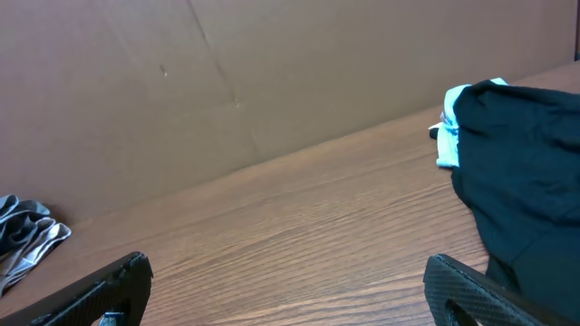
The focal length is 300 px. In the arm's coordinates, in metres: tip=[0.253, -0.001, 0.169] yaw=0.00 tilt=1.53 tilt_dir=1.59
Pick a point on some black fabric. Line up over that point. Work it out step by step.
Black fabric: at (517, 175)
Where the gripper would land: below the picture
Error right in the picture ≈ 0.204 m
Error up in the picture ≈ 0.204 m
Picture right, in the arm's axes = (cos(yaw), sin(yaw)) = (cos(0.00), sin(0.00)) = (1.000, 0.000)
Picture up, in the arm's axes = (-sin(yaw), cos(yaw)) = (0.000, 1.000)
Move = error right * picture right + error up * picture up = 0.204 * (1.000, 0.000) + 0.204 * (0.000, 1.000) = (0.204, 0.204) m
New position = tip + move = (0.253, -0.001) + (0.204, 0.204) = (0.457, 0.203) m
Distance to move = sqrt(0.204^2 + 0.204^2) = 0.288 m
Lined up before moving (within 0.02 m)? 0.288 >= 0.02, so no
